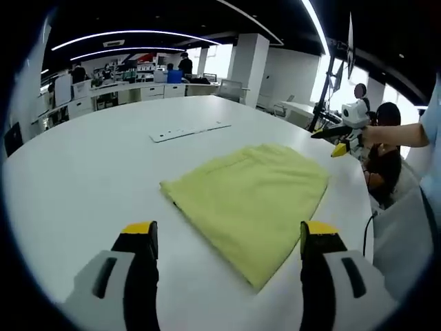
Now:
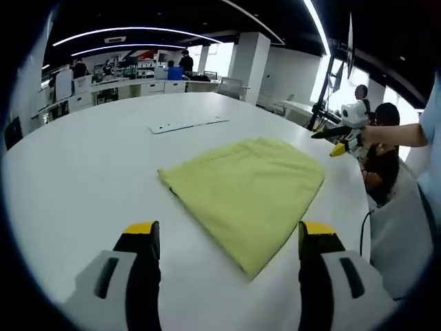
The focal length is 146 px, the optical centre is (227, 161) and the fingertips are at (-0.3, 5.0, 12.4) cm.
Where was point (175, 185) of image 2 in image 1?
[178, 198]
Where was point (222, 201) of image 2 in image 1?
[226, 213]
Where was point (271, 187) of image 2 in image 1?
[275, 196]
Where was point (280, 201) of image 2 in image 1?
[284, 211]
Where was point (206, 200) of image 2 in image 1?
[210, 213]
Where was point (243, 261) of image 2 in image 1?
[249, 274]
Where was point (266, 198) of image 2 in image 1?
[270, 209]
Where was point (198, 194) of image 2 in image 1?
[202, 208]
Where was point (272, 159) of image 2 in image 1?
[275, 167]
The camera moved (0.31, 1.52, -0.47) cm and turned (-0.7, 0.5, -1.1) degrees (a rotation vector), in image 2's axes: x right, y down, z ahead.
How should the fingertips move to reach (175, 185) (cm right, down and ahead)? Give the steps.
Match in image 1: (178, 198)
Lens distortion: too large to triangulate
Depth ≈ 21.0 cm
Right of the camera ≈ -7.9 cm
Down from the camera ≈ 3.6 cm
Offset = (right, down, depth) - fingertips = (-7.9, 3.6, 21.0) - (-0.3, 5.0, 12.4) = (-7.6, -1.4, 8.6) cm
Between the fingers? no
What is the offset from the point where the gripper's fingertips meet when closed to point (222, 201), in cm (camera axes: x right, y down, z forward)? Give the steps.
Match in image 1: (226, 213)
Lens distortion: too large to triangulate
Depth ≈ 20.3 cm
Right of the camera = (x - centre x) × depth / focal length = (222 - 227) × 20.3 / 146 = -0.7 cm
Down from the camera = (y - centre y) × depth / focal length = (201 - 161) × 20.3 / 146 = 5.6 cm
Offset = (right, down, depth) - fingertips = (-0.7, 5.6, 20.3) - (-0.3, 5.0, 12.4) = (-0.4, 0.6, 7.9) cm
Between the fingers? no
